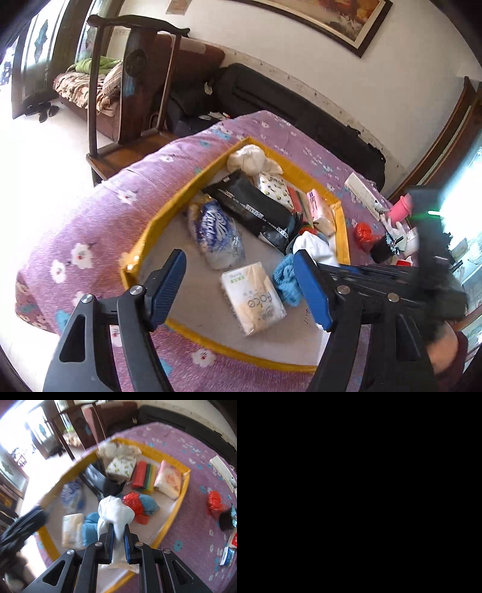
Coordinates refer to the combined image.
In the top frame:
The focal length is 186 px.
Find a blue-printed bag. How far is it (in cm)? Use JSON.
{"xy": [215, 234], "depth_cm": 17.7}
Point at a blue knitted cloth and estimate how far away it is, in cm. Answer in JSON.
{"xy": [286, 279], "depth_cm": 16.8}
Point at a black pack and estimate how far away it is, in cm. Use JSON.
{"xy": [256, 211], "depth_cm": 22.4}
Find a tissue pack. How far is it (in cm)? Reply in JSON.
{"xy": [255, 297], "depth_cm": 15.5}
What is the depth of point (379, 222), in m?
0.52
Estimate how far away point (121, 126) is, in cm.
56.3
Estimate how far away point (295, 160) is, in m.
0.48
